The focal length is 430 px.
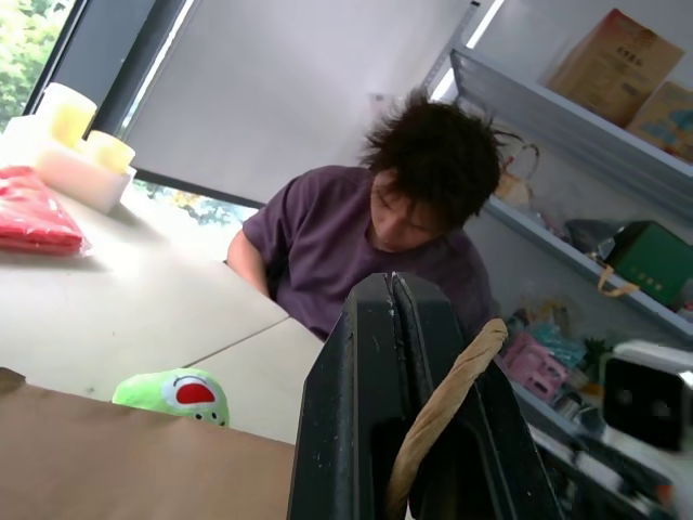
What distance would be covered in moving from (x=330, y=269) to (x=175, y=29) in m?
0.579

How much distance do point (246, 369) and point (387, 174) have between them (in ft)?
1.290

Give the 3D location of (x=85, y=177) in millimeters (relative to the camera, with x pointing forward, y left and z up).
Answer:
(558, 345, 110)

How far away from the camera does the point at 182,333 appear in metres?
0.455

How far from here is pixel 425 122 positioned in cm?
66.6

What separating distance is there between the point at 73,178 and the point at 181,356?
1.020 ft

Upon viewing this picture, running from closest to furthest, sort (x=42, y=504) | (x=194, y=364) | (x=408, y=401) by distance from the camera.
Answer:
(x=408, y=401)
(x=42, y=504)
(x=194, y=364)

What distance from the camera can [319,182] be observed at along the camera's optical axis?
0.897m

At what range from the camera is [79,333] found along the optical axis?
0.362 metres

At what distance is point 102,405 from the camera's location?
0.742ft

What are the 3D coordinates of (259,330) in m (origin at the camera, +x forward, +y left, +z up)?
(0.569, 0.116, -0.094)

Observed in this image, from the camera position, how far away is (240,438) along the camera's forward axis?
0.263 m

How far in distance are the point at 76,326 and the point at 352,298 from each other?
37.3 cm

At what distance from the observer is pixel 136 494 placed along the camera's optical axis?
7.63 inches

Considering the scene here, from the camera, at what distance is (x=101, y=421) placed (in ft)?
0.707

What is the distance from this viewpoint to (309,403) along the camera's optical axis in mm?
65

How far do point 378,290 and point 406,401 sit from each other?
1.03 inches

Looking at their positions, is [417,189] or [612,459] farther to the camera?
[417,189]

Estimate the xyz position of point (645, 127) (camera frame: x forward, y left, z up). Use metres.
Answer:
(1.343, -0.956, 0.426)

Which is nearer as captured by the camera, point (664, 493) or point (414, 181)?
point (664, 493)

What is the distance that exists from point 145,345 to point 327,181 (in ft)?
1.851

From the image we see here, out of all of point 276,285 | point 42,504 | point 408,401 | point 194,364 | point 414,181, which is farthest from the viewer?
point 276,285

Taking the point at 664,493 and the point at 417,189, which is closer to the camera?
the point at 664,493
